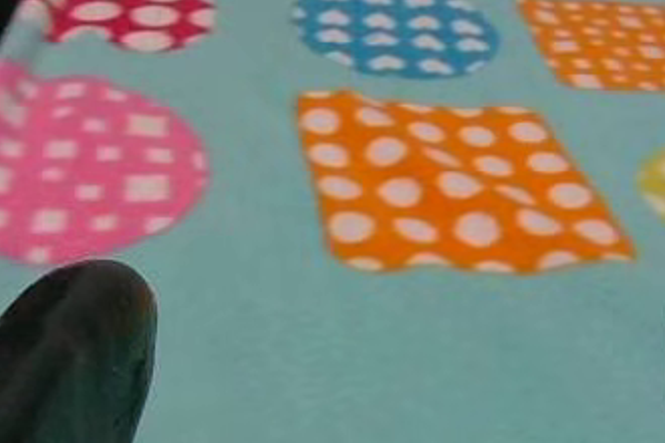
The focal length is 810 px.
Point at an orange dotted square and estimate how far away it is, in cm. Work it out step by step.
Location: (420, 186)
Edges: (314, 180), (590, 184)
Size in pixels = sqrt((590 - 314)^2 + (184 - 180)^2) = 276 px
Real size ≈ 13.7 cm
Distance = focal length * real size / size in pixels = 810 * 13.7 / 276 = 40.2 cm
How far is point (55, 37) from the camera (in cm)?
44.3
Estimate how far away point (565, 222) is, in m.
0.373
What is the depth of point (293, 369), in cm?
28.2
